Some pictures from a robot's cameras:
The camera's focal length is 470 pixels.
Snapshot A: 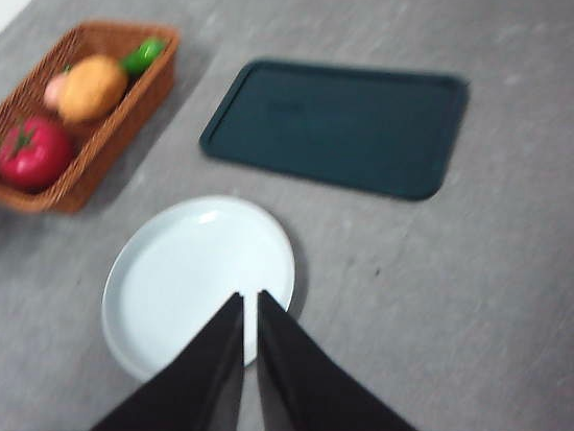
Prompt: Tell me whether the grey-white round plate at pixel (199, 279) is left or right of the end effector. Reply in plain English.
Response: I'd say left.

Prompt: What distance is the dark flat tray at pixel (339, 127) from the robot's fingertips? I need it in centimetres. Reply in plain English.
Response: 40.8 centimetres away.

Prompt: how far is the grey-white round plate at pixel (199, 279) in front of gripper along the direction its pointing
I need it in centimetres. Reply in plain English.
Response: Around 28.5 centimetres to go.

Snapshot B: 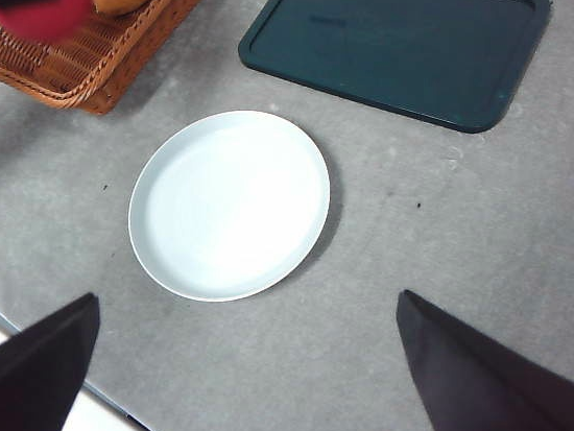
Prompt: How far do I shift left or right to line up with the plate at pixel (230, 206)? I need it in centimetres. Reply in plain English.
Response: My estimate is 1.7 centimetres left.

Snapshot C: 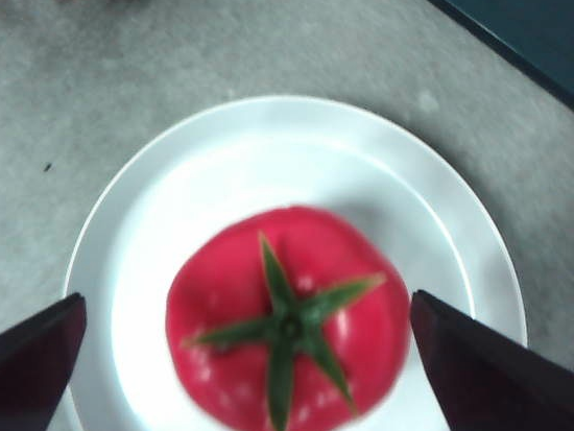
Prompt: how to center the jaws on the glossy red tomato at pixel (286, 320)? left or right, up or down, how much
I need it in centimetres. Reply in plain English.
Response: Go 1.0 centimetres right and 1.3 centimetres down.

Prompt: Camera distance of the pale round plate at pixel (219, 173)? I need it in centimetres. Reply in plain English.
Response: About 21.7 centimetres from the camera.

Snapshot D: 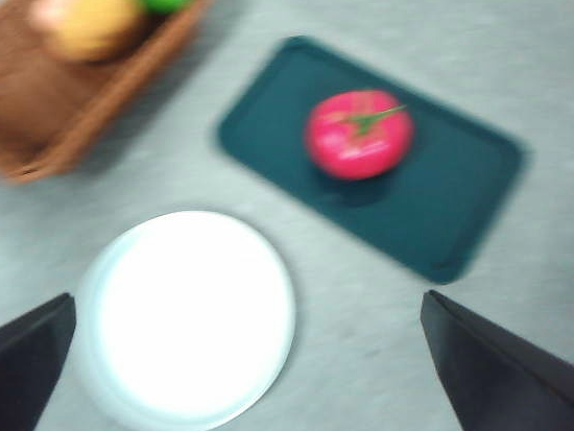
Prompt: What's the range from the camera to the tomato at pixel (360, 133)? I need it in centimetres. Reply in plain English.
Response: Depth: 39.4 centimetres.

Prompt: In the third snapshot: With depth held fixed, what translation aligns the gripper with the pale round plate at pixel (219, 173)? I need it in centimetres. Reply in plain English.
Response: Move the gripper 1.4 centimetres left and 0.2 centimetres up.

